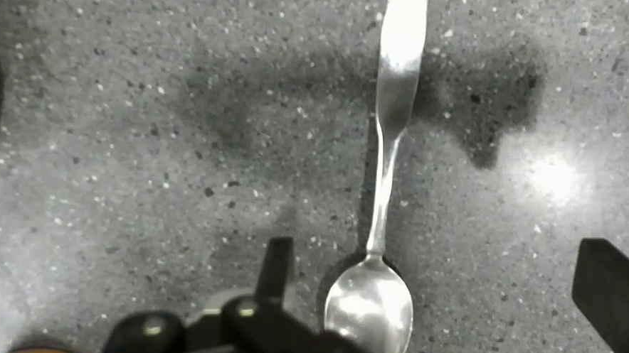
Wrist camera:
Relative to the camera, the silver spoon at 371,304 sits at a depth of 0.228 m.
The z-distance from the camera to pixel 238,44 is 0.202 m.
The z-distance from the camera to pixel 377,185 is 0.210 m.
The z-distance from the camera to pixel 92,42 is 0.208 m.
The estimated distance from the silver spoon at 371,304 to pixel 377,185 is 0.056 m.
Comparing pixel 178,37 with pixel 3,246, the object at greater depth is pixel 3,246.
Seen from the camera, pixel 220,242 lies at a depth of 0.233 m.
